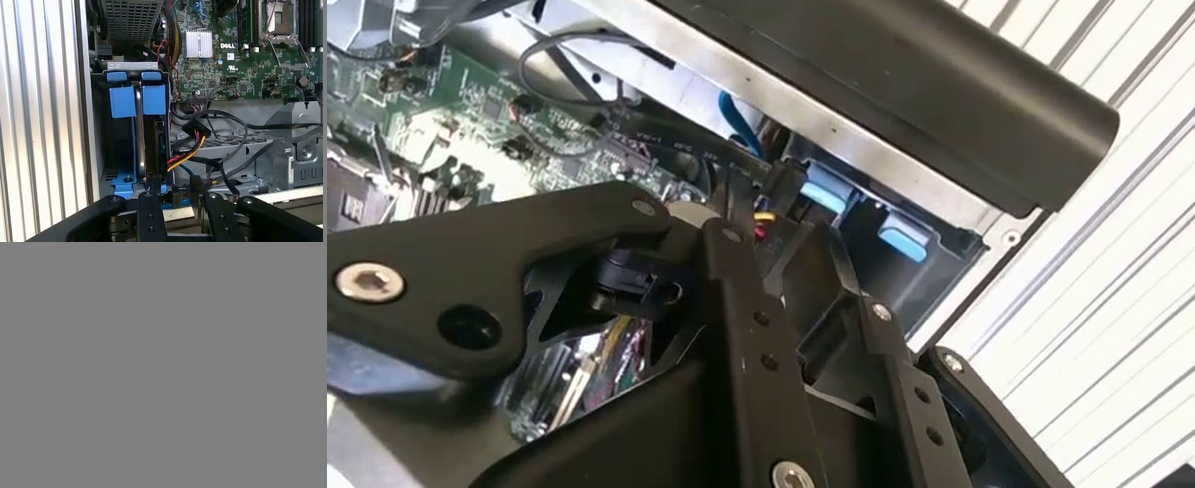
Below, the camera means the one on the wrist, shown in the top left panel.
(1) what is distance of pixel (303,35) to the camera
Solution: approx. 36.3 centimeters
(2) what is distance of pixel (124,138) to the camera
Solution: approx. 31.8 centimeters
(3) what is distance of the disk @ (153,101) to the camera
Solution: approx. 18.2 centimeters
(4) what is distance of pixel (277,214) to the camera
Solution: approx. 9.6 centimeters
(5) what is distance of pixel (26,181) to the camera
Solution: approx. 31.0 centimeters
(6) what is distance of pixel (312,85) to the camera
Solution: approx. 37.9 centimeters
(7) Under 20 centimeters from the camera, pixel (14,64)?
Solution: no
